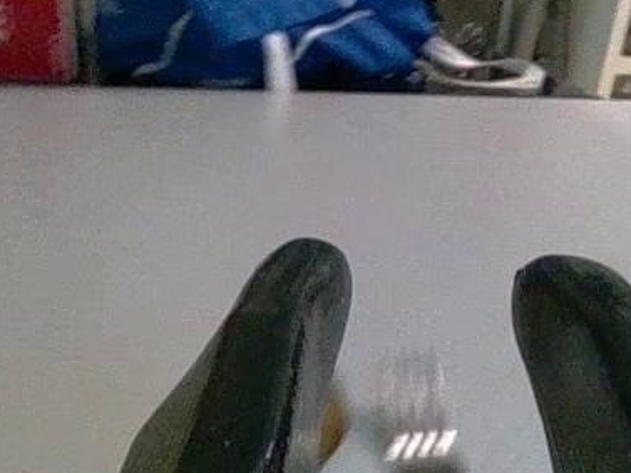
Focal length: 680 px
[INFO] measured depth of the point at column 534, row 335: 9.6 cm
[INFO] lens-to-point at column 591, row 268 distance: 9.0 cm
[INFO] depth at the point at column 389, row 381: 28.2 cm
